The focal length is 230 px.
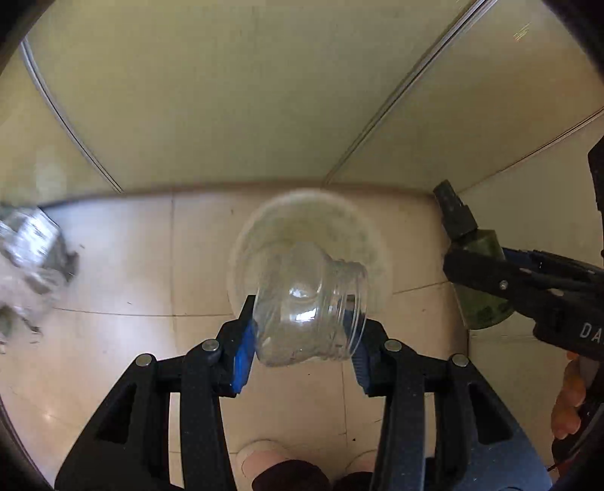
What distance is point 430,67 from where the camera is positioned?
0.132m

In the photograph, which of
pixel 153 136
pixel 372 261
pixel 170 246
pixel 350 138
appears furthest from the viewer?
pixel 170 246

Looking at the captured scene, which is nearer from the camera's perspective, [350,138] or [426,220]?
[350,138]

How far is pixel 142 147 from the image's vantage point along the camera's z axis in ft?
0.658

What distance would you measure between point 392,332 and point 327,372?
156 millimetres

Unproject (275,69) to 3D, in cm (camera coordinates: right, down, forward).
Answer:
(-2.2, -13.6, 14.3)

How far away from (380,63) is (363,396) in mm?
509

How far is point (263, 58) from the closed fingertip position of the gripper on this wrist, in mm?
175

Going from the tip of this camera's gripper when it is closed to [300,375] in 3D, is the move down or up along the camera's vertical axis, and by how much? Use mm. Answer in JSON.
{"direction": "down", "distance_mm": 192}

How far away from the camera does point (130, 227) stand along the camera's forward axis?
1.049 feet

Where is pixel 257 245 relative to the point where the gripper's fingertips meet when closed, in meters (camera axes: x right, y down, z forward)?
(-0.046, -0.033, 0.102)

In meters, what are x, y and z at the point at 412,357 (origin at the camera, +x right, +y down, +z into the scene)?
(0.034, 0.035, 0.061)

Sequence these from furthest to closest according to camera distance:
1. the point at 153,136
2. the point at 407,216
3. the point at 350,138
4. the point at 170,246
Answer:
1. the point at 407,216
2. the point at 170,246
3. the point at 350,138
4. the point at 153,136

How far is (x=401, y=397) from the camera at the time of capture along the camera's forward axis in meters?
0.046

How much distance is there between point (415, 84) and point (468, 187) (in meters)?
0.373

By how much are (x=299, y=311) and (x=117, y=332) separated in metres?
0.389

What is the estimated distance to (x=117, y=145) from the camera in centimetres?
18.1

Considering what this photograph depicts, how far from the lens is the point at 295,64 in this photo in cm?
14.0

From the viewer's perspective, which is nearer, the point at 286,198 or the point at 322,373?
the point at 286,198

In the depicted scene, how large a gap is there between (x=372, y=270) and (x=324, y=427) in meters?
0.326

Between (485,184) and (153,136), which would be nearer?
(153,136)

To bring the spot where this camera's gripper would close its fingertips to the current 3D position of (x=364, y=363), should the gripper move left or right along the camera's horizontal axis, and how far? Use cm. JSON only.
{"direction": "right", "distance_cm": 2.1}

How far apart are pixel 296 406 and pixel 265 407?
0.181 ft

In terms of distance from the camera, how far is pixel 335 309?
0.086 m

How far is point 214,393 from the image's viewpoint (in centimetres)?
5.3

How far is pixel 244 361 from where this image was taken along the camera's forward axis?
0.241 ft

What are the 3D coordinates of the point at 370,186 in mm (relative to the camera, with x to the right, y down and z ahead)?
(138, -118, 455)
